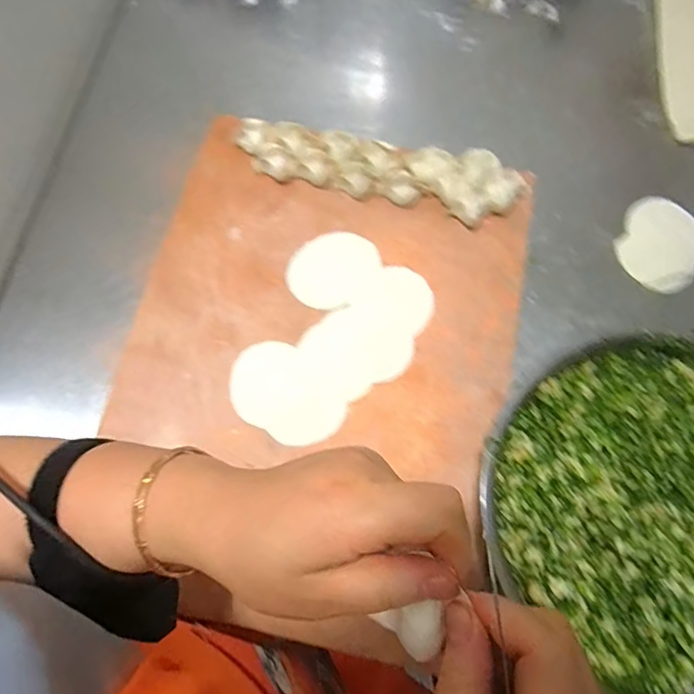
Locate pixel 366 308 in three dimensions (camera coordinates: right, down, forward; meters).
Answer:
(0.019, -0.038, 0.496)

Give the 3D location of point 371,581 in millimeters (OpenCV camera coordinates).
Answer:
(10, 97, 211)

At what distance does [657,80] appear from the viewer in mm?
589

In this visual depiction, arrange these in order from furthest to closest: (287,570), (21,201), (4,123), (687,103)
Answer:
(687,103) > (21,201) > (4,123) > (287,570)

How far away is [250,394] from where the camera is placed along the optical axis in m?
0.466

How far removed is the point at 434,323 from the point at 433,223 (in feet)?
0.372

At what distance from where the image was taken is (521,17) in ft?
2.040

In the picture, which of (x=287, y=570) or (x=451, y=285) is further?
(x=451, y=285)

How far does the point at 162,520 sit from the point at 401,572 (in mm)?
115

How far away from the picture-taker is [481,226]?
0.520 metres

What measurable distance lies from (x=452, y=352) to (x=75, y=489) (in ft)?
1.074

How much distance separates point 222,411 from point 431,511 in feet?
0.973

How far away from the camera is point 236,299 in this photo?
493mm

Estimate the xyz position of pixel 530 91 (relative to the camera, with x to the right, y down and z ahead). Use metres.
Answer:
(0.210, -0.291, 0.582)

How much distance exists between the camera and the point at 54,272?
1.702 ft

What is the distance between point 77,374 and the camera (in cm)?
47.7

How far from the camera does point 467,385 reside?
46.9cm

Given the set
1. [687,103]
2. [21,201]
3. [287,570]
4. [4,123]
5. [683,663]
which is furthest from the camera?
[687,103]

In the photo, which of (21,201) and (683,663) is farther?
(21,201)

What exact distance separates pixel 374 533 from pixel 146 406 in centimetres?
32.1

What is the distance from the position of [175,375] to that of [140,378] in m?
0.032

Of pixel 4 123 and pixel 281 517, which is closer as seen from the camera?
pixel 281 517

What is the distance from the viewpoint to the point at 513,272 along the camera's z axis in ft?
1.634
